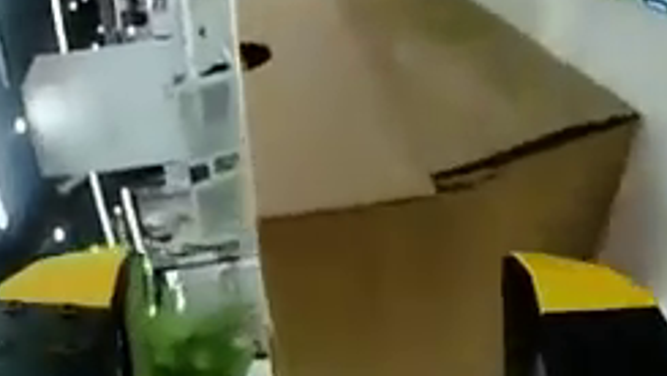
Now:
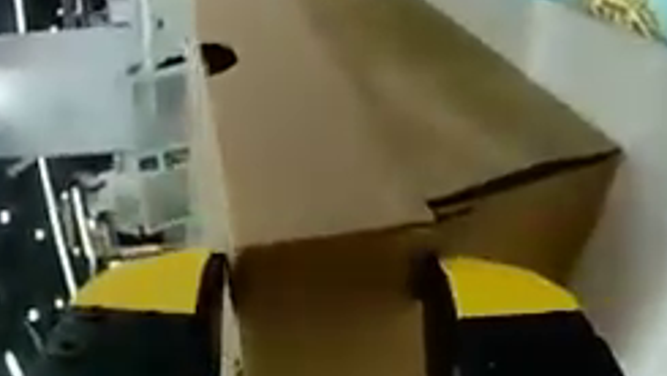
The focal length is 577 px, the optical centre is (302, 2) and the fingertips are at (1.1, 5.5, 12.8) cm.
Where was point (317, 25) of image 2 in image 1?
[350, 19]
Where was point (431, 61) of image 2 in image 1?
[455, 43]
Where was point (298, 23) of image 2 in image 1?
[333, 18]
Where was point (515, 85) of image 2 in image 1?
[535, 59]
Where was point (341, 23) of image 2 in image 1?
[373, 14]
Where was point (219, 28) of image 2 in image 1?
[256, 28]
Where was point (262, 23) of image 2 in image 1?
[299, 20]
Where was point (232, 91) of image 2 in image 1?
[262, 84]
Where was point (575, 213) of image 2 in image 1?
[603, 174]
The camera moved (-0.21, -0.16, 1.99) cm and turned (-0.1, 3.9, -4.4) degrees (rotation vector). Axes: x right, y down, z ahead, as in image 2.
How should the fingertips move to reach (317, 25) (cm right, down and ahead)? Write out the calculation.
Same point in image 1: (350, 19)
Lens distortion: small
With the camera's turn undone = (350, 19) rotated by (0.1, -3.9, 4.4) degrees = (309, 20)
Parallax in x = 309 - 317 = -8 px, too small to triangulate
Depth by eye: about 20.3 cm
Right of the camera = (x - centre x) * depth / focal length = (317 - 302) * 20.3 / 577 = 0.5 cm
Down from the camera = (y - centre y) * depth / focal length = (25 - 2) * 20.3 / 577 = 0.8 cm
Offset = (right, down, depth) - fingertips = (0.5, 0.8, 20.3) - (1.1, 5.5, 12.8) = (-0.6, -4.7, 7.5) cm
Would closing now pinch that exact spot? no
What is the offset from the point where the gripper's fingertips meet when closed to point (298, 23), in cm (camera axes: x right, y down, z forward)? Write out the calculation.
Same point in image 1: (333, 18)
Lens distortion: small
With the camera's turn undone = (333, 18) rotated by (0.1, -3.9, 4.4) degrees = (292, 18)
Parallax in x = 292 - 298 = -6 px, too small to triangulate
Depth by eye: about 20.5 cm
Right of the camera = (x - centre x) * depth / focal length = (298 - 302) * 20.5 / 577 = -0.1 cm
Down from the camera = (y - centre y) * depth / focal length = (23 - 2) * 20.5 / 577 = 0.7 cm
Offset = (right, down, depth) - fingertips = (-0.1, 0.7, 20.5) - (1.1, 5.5, 12.8) = (-1.2, -4.8, 7.7) cm
Would closing now pinch that exact spot? no
